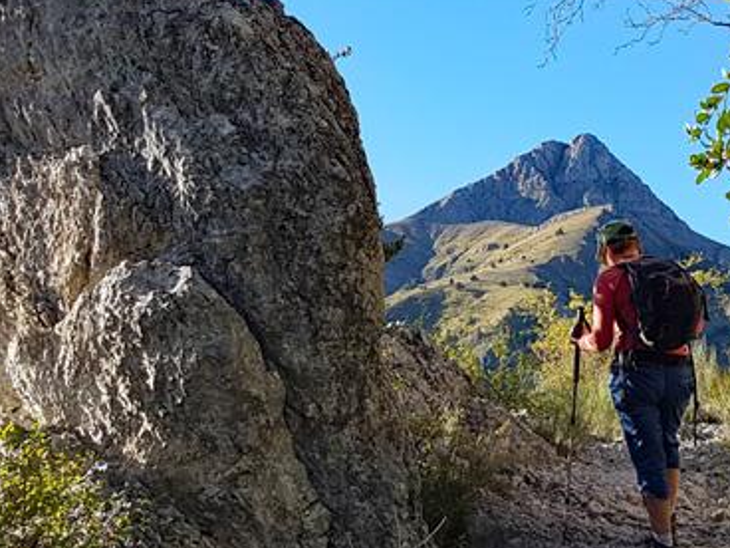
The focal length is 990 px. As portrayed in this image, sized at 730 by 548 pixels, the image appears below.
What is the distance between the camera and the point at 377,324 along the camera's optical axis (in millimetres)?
6483

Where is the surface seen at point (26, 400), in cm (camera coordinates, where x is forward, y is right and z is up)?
(654, -228, -85)

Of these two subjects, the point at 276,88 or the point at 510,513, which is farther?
the point at 510,513

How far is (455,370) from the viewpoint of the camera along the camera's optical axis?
35.6 ft

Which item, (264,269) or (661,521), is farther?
(661,521)

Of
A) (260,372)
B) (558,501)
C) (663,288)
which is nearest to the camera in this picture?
(260,372)

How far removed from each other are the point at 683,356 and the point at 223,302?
3.65 m

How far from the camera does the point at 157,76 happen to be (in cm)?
659

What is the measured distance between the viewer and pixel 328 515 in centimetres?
588

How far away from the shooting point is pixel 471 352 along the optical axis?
12.6 m

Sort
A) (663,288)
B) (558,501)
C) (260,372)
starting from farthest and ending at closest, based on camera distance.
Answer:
(558,501) > (663,288) > (260,372)

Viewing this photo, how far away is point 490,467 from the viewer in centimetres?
830

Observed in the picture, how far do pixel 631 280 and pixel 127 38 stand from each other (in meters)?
3.96

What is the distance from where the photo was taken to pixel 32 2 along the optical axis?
22.3 feet

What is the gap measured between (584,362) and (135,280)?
11.3 meters

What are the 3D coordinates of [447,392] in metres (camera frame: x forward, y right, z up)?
(9.88, 0.82, -1.19)

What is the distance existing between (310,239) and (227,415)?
122 cm

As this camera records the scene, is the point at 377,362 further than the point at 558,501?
No

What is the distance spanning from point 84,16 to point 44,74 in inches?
19.3

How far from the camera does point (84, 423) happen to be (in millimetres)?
6066

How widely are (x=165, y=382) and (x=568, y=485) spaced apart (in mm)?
4617

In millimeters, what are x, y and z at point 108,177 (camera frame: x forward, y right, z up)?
(6515, -1705, 634)

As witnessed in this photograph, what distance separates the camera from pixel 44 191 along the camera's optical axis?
6.76 meters
